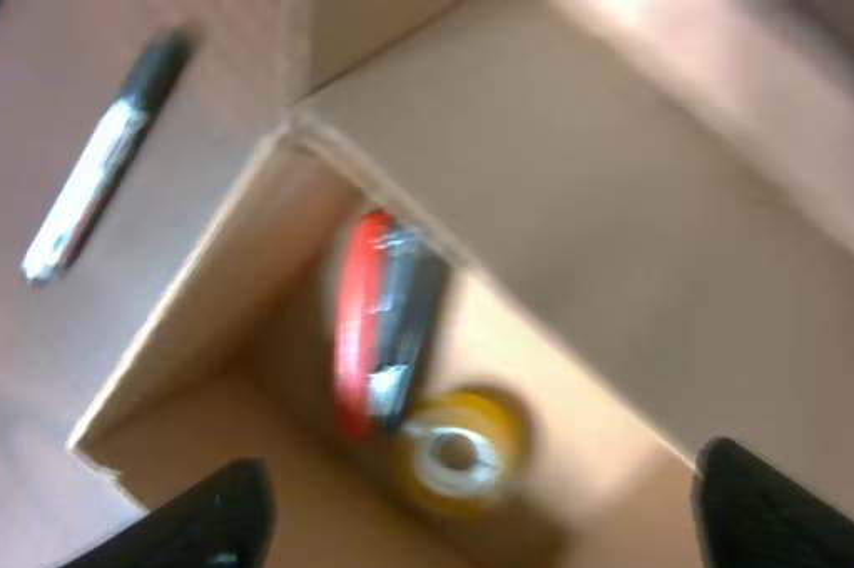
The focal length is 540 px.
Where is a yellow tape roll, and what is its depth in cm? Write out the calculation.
Pixel: (462, 436)
Opposite edges: (400, 434), (519, 473)
Size in the image = sqrt((519 - 400)^2 + (473 - 434)^2) = 125 px
Actual size ≈ 6.2 cm
Depth = focal length * actual size / size in the image = 540 * 6.2 / 125 = 26.8 cm
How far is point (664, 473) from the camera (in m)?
0.258
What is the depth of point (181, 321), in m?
0.189
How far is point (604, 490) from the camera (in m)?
0.267
